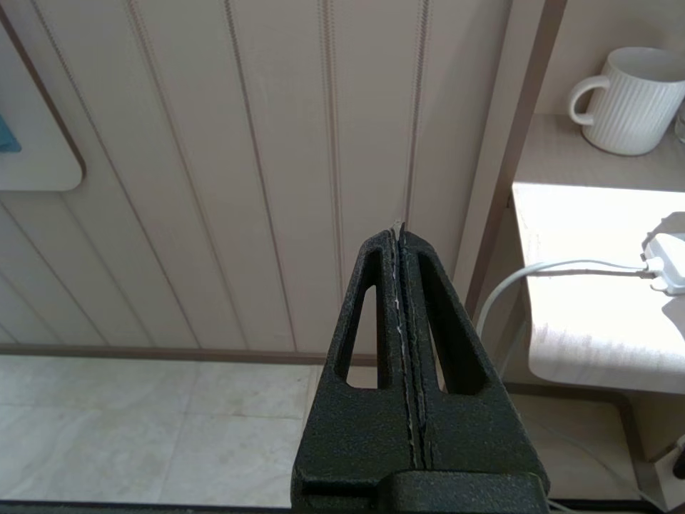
Input: Estimate how far from the lens pixel (138,184) is.
Output: 30.9 in
Input: i need the depth for pixel (145,86)
Output: 25.9 in
Input: Which has the larger depth value, pixel (175,334) or pixel (361,212)?
Output: pixel (175,334)
Input: Between pixel (173,131) and pixel (185,281), which is nearer the lens?
Output: pixel (173,131)
Input: Would you say pixel (288,393) sits under 30 in away from the camera?
Output: no
